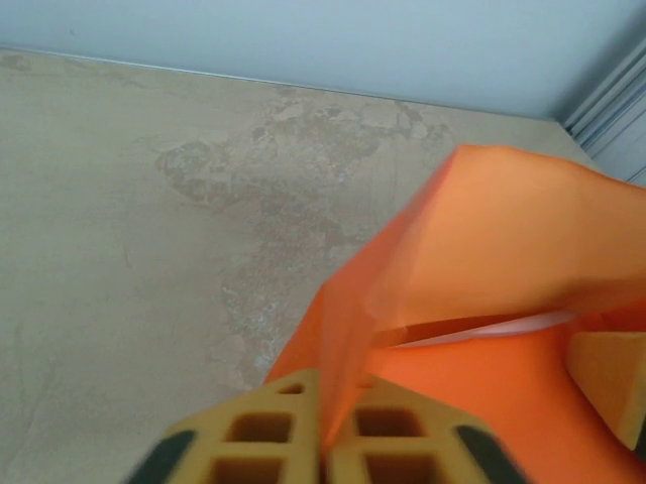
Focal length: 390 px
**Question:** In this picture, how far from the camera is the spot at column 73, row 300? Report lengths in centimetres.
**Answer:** Roughly 25.1 centimetres

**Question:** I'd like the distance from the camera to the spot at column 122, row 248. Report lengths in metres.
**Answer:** Roughly 0.284 metres

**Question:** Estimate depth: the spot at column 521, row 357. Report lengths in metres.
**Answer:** Roughly 0.144 metres

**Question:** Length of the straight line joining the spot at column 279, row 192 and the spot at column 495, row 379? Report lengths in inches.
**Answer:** Roughly 10.6 inches

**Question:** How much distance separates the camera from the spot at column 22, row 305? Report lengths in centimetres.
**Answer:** Roughly 24.1 centimetres

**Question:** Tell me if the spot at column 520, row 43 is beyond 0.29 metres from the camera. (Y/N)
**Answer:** Y

